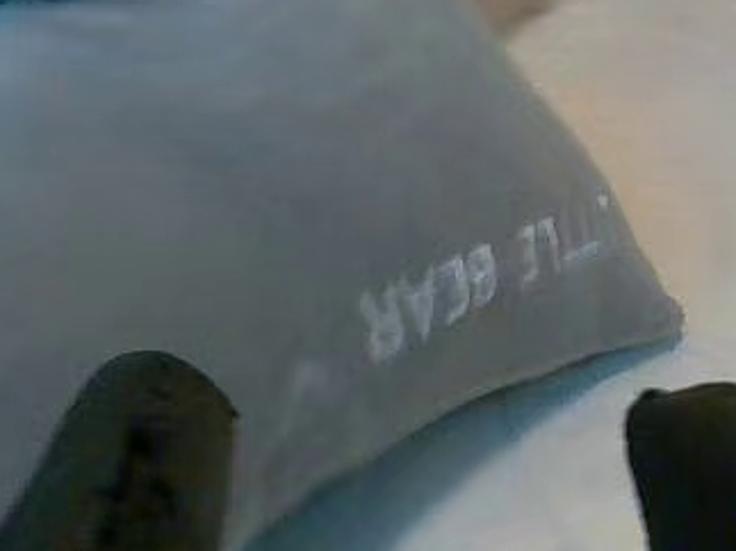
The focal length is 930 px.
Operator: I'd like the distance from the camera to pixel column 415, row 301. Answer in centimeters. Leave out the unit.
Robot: 32.9
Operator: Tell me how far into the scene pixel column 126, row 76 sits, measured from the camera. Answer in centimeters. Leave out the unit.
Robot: 27.4
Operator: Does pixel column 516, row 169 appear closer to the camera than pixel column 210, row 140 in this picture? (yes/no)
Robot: No.
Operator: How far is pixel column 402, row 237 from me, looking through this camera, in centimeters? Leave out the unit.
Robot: 32.1
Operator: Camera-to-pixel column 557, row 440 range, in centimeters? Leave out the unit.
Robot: 37.5
